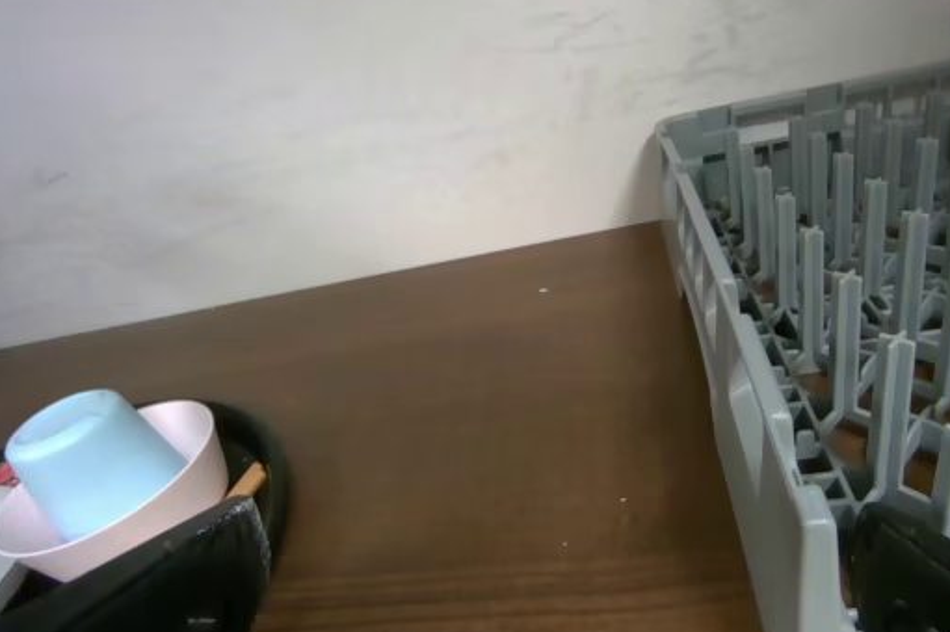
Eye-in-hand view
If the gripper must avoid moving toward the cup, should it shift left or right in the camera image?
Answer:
Right
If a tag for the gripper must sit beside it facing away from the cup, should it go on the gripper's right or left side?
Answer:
Right
